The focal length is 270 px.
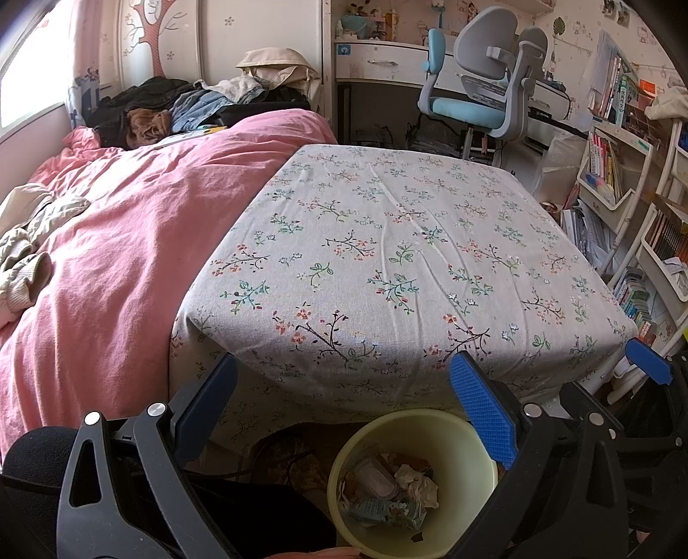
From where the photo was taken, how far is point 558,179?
70.7cm

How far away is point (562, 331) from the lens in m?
0.184

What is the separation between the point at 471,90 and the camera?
0.656 m

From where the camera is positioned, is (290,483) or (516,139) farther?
(516,139)

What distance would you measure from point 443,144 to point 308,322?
5.157ft

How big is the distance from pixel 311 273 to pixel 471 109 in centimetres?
85.3

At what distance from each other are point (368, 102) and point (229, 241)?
1.582m

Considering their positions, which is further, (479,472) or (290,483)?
(290,483)

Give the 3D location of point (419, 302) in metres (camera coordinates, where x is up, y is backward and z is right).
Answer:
(-0.019, -0.216, 0.064)

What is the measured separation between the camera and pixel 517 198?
1.316 ft

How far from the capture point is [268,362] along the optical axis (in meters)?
0.218

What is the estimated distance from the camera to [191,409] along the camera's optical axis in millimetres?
66

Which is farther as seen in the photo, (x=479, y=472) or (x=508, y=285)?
(x=479, y=472)

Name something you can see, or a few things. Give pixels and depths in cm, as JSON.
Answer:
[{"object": "floral cloth", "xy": [387, 240], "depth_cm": 28.5}, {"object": "pink duvet", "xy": [119, 240], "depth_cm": 23.6}, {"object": "pale yellow bin", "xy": [451, 434], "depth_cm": 31.1}]

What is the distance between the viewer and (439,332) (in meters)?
0.192

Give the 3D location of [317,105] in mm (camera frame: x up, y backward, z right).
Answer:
(741, -953, -106)

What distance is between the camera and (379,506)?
33.1 cm

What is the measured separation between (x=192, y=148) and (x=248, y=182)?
0.772 ft
